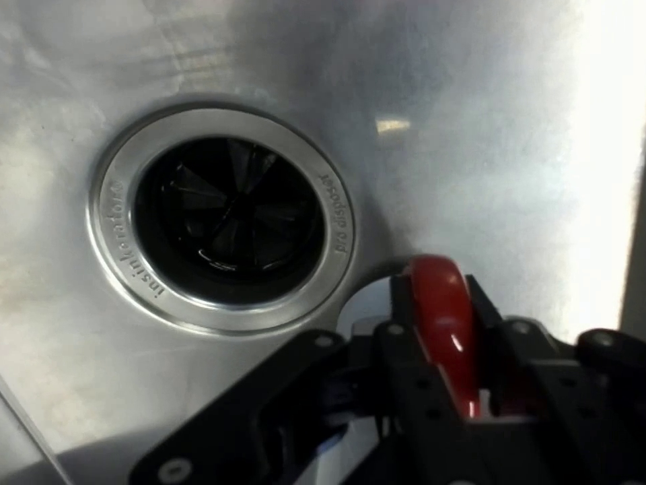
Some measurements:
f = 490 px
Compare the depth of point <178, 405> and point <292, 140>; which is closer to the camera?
It looks like point <292, 140> is nearer.
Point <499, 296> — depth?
Close to 0.239 meters.
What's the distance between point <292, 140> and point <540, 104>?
Roughly 0.100 meters in a straight line.
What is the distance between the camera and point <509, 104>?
Roughly 0.192 meters.
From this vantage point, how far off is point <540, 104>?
It's roughly 0.192 meters from the lens.
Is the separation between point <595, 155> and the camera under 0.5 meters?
Yes
